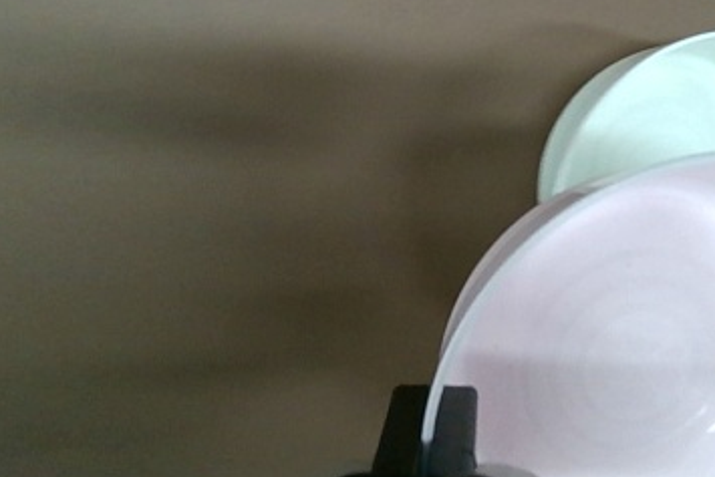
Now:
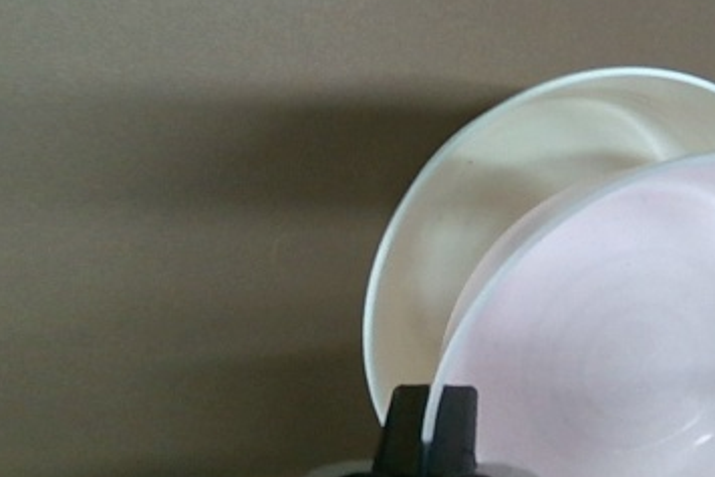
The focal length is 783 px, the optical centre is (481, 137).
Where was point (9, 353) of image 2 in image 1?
[259, 213]
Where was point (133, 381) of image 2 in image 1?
[347, 241]
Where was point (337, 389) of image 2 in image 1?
hidden
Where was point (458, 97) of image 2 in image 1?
[603, 36]
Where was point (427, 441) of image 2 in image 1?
on the gripper
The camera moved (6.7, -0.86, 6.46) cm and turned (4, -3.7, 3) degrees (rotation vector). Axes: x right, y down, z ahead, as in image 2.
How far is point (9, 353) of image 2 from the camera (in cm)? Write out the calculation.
Same point in image 1: (259, 213)
Lens distortion: small
Corrected for the turn = (259, 213) rotated by (-4, 3.7, -3) degrees = (316, 277)
Disparity in x = 316 - 9 = 307 px
Pixels from centre = 316 - 481 = -165 px
Depth = (focal length * move right - pixels from centre * move ahead) / disparity = (783 * 6.7 - (-165) * 6.46) / 307 = (5246.1 - (-1065.9)) / 307 = 6312 / 307 = 20.6 cm
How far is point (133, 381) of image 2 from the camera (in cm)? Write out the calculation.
Same point in image 1: (347, 241)
Lens distortion: small
Corrected for the turn = (347, 241) rotated by (-4, 3.7, -3) degrees = (404, 302)
Disparity in x = 404 - 133 = 271 px
Pixels from centre = 404 - 481 = -77 px
Depth = (focal length * move right - pixels from centre * move ahead) / disparity = (783 * 6.7 - (-77) * 6.46) / 271 = (5246.1 - (-497.42)) / 271 = 5743.52 / 271 = 21.2 cm
